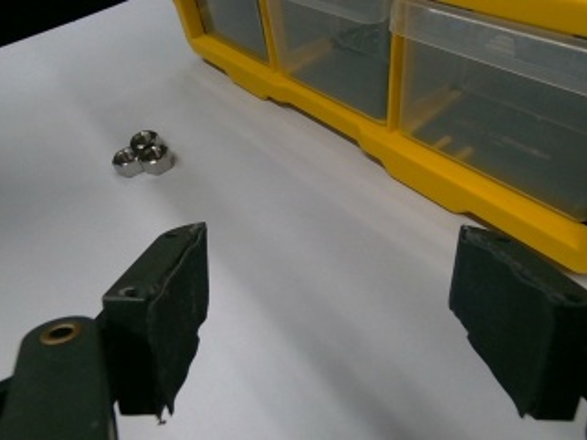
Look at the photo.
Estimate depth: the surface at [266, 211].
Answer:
254 mm.
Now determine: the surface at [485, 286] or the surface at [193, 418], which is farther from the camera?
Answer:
The surface at [193, 418].
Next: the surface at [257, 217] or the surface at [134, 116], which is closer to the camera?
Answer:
The surface at [257, 217].
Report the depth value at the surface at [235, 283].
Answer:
221 mm.
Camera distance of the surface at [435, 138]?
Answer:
229 mm.
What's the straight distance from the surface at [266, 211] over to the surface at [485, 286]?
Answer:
176 mm.
